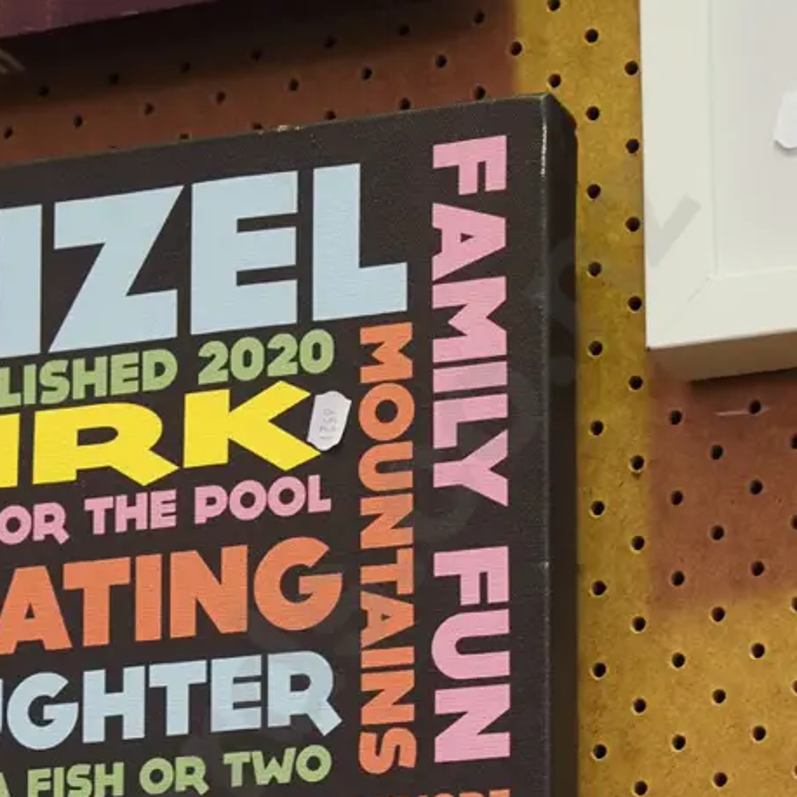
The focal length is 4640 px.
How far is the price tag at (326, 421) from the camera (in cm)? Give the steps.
Endpoints: (335, 391), (320, 451)
Real span ≈ 2.6 cm
Span in pixels = √((335 − 320)² + (451 − 391)²) = 62 px
Distance = focal length × real span ÷ span in pixels = 4640 × 2.6 ÷ 62 = 194.6 cm
